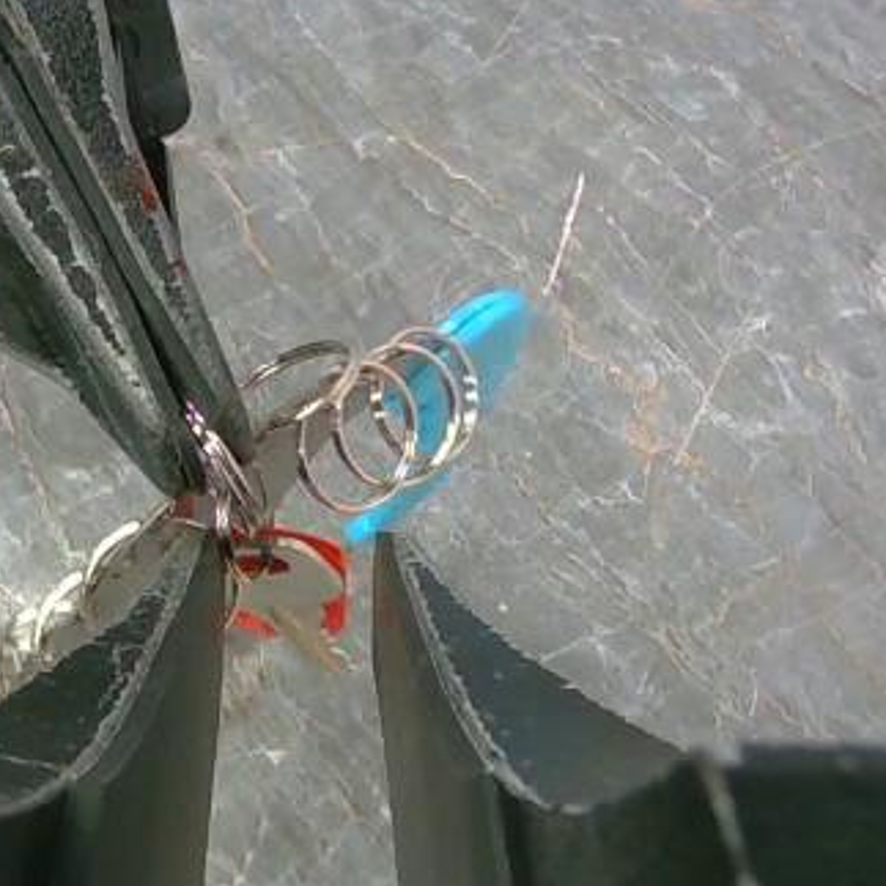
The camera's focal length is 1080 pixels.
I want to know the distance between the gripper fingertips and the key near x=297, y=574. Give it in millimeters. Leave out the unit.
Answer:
2
